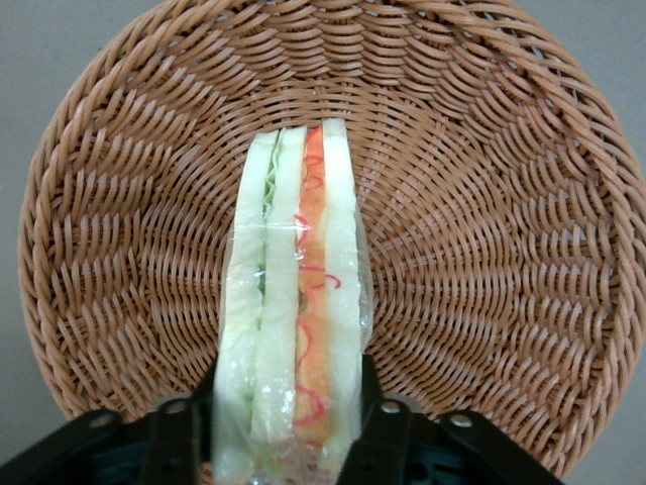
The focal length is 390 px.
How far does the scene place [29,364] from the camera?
25.4 cm

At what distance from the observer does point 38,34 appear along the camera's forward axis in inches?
8.45

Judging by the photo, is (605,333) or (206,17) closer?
(206,17)

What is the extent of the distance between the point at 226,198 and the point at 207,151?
27mm

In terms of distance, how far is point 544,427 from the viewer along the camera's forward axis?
0.646 feet

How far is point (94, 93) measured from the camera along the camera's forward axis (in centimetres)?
16.5

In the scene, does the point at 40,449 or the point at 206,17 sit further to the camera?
the point at 206,17

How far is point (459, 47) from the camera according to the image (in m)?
0.166

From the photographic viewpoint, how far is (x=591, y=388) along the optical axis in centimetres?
18.2

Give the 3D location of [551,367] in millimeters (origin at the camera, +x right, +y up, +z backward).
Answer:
(116, -62, -201)

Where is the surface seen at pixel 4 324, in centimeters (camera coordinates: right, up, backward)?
(-20.5, -4.9, -24.9)

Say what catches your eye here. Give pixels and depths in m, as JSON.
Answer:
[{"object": "sandwich", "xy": [294, 304], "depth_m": 0.137}, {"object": "basket floor", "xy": [483, 253], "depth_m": 0.211}]

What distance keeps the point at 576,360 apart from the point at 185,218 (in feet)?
0.707

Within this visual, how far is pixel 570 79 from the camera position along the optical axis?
157mm

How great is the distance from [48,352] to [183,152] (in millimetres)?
120

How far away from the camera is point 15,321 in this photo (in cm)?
24.8

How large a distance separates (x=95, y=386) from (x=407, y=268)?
0.180 metres
